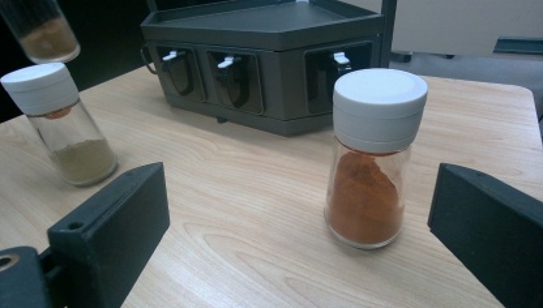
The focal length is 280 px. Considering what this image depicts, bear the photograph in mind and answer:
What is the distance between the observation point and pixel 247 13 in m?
0.503

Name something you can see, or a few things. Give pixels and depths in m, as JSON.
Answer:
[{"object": "rack", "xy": [270, 56], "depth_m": 0.313}, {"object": "orange jar", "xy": [376, 154], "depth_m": 0.178}]

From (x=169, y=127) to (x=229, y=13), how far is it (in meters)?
0.247

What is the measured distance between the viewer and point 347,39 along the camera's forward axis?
30.9cm

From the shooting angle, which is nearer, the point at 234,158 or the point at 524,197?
the point at 524,197

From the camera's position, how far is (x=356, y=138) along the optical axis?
0.175 meters

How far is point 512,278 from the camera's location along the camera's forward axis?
6.9cm

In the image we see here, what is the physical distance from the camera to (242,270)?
0.225 meters

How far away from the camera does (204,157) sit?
0.363 m

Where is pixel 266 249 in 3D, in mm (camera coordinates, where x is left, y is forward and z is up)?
(4, 239, -81)

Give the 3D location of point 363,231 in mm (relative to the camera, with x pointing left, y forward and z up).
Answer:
(-69, 213, -58)

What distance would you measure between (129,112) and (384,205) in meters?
0.462

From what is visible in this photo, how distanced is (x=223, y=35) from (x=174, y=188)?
18.8 centimetres

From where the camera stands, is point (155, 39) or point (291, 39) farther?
point (155, 39)

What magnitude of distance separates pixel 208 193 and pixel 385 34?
0.260 metres

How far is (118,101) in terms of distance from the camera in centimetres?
55.2

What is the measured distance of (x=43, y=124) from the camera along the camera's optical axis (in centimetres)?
28.7

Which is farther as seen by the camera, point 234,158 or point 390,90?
point 234,158
